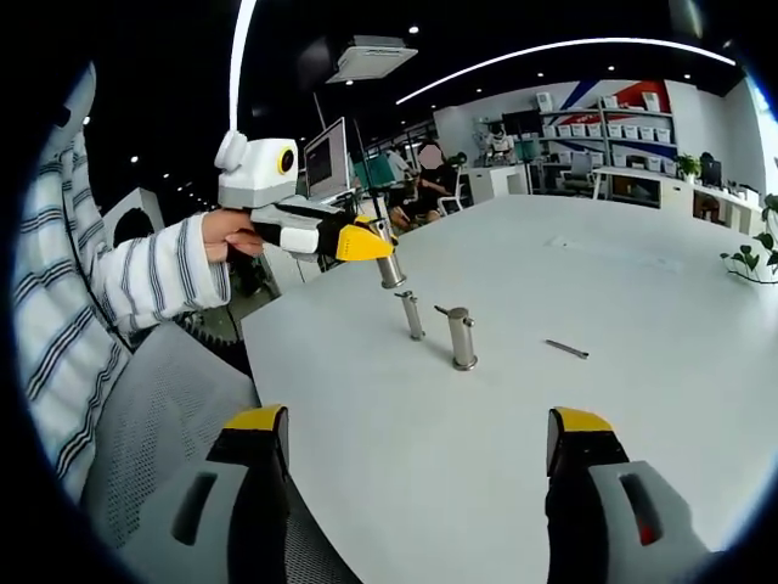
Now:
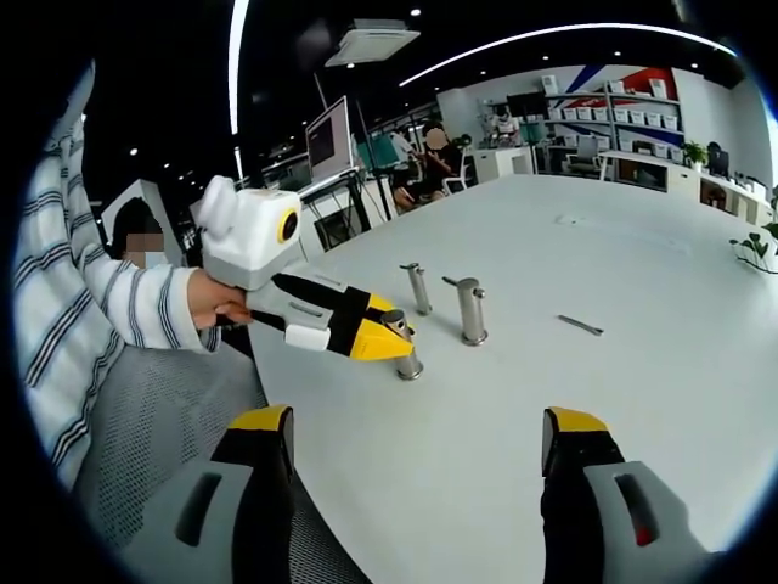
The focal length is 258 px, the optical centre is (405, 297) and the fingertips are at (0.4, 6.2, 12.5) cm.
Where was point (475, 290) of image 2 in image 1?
[465, 319]
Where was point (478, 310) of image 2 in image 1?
[468, 338]
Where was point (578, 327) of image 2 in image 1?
[565, 351]
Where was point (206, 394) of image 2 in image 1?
[206, 407]
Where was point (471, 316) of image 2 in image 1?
[461, 343]
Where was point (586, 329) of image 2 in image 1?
[573, 352]
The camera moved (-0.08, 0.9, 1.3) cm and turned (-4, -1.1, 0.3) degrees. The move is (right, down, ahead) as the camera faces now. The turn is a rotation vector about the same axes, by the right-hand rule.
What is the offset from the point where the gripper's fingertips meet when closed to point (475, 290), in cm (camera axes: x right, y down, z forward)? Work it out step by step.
Match in image 1: (465, 319)
Lens distortion: small
With the camera's turn undone = (465, 319) rotated by (4, 1.1, -0.3) degrees = (470, 301)
Disparity in y = 301 - 290 = 11 px
Pixels from centre = 301 - 297 = 4 px
Depth = (focal length × move down - pixels from centre × move ahead) / disparity = (258 × 0.9 - 4 × 1.3) / 11 = (232.2 - 5.2) / 11 = 227 / 11 = 20.6 cm
Right of the camera ≈ 5.8 cm
Down from the camera ≈ -0.6 cm
Offset = (right, down, depth) - fingertips = (5.8, -0.6, 20.6) - (0.4, 6.2, 12.5) = (5.4, -6.8, 8.1) cm
Would closing now pinch that exact spot? no
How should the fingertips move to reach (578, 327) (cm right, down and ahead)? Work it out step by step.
Match in image 1: (565, 351)
Lens distortion: too large to triangulate
Depth by eye ≈ 21.8 cm
Right of the camera ≈ 17.6 cm
Down from the camera ≈ 3.1 cm
Offset = (right, down, depth) - fingertips = (17.6, 3.1, 21.8) - (0.4, 6.2, 12.5) = (17.2, -3.1, 9.3) cm
Would closing now pinch that exact spot? no
